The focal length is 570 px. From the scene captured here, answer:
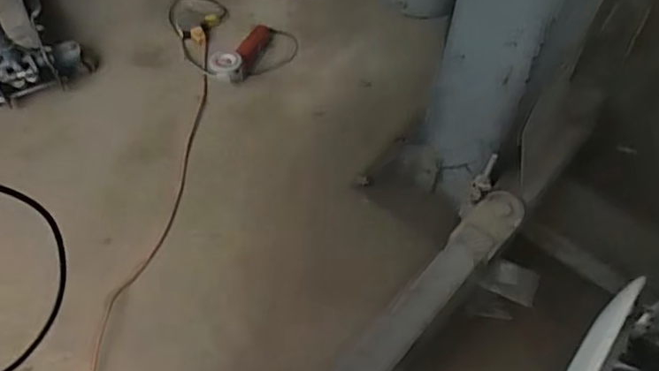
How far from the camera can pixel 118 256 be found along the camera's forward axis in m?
1.381

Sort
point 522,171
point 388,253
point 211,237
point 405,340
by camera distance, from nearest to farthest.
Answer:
point 405,340 < point 522,171 < point 388,253 < point 211,237

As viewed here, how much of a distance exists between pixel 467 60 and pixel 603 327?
2.373ft

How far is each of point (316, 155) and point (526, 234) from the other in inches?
23.46

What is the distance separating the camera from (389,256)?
54.76 inches

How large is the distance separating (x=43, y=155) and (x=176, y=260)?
45.9 centimetres

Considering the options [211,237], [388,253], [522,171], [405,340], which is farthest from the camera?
[211,237]

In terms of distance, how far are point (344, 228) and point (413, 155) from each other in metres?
0.268

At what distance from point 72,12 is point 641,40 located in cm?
196.1

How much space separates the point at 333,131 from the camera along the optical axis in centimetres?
162.2

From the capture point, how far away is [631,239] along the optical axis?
1.386 meters

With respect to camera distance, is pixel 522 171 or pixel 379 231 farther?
pixel 379 231

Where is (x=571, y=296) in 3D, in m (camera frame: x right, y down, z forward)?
(0.573, 0.263, 1.355)

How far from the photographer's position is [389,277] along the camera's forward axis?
1366 mm

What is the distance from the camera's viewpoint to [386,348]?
1144mm

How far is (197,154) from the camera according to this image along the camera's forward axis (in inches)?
64.73

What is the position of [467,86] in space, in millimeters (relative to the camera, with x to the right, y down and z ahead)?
(289, -208, 1206)

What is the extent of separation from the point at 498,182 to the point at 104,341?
99.3 cm

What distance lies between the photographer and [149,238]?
138.0cm

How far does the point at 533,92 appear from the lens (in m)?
1.095

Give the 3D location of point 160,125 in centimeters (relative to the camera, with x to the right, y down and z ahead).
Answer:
(-45.5, -16.0, 153.0)

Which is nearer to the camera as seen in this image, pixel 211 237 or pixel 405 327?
pixel 405 327

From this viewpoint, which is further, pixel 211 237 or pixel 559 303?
pixel 211 237
